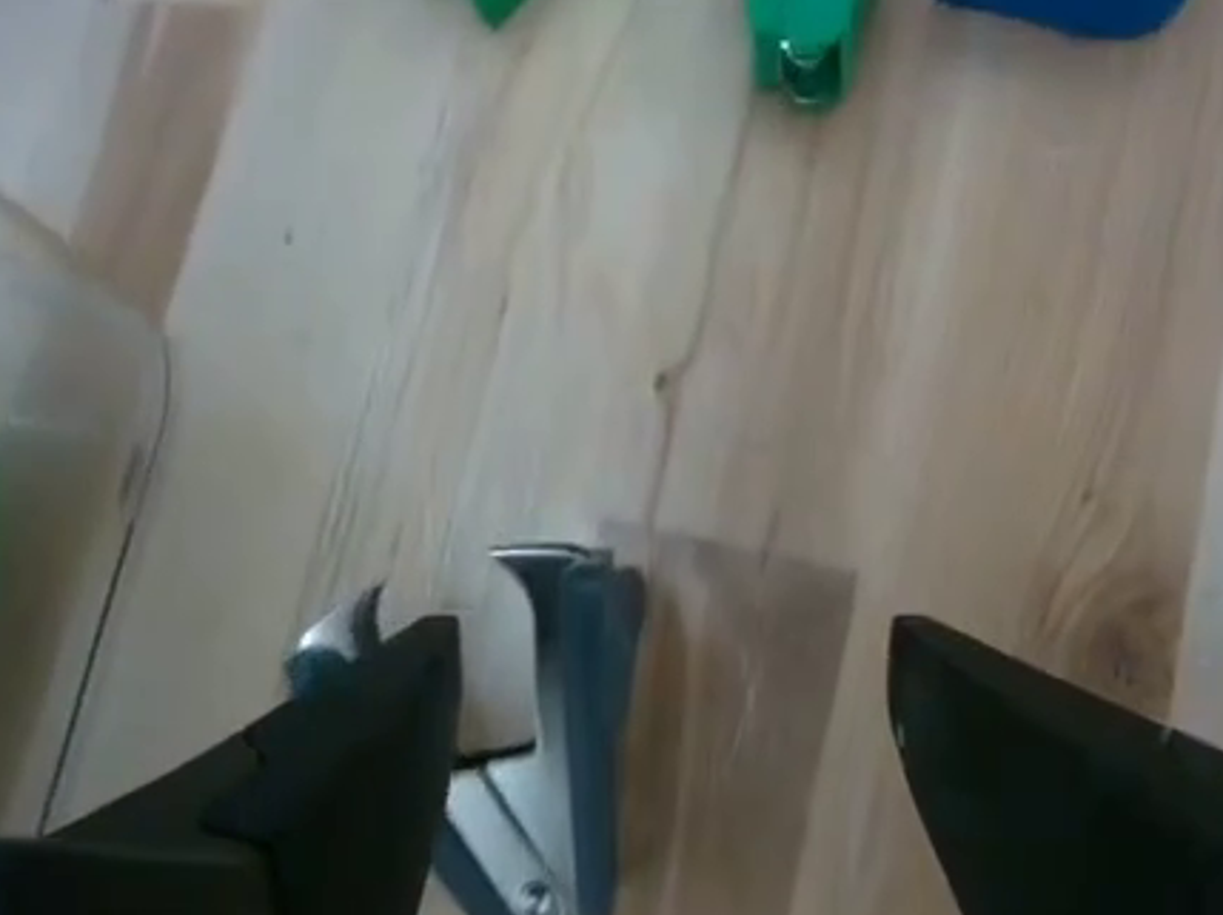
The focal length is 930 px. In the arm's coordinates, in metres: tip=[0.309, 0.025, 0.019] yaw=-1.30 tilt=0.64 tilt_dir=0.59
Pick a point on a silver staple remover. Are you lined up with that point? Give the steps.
Silver staple remover: pixel (554, 742)
Spot straight below the gripper: (712, 671)
Offset right in the image ≈ -0.019 m
Offset up in the image ≈ -0.010 m
Image right, in the arm's axes = (cos(yaw), sin(yaw)) = (cos(-1.30), sin(-1.30)) = (0.267, -0.964)
Image up, in the arm's axes = (-sin(yaw), cos(yaw)) = (0.964, 0.267)
Move = offset right · image right + offset up · image up = -0.019 · (0.267, -0.964) + (-0.010) · (0.964, 0.267) = (-0.015, 0.016) m
New position = tip + move = (0.309, 0.025) + (-0.015, 0.016) = (0.294, 0.041) m
Distance to move = √((-0.015)² + 0.016²) = 0.022 m
Lined up (within 0.02 m)? 0.022 ≥ 0.02, so no
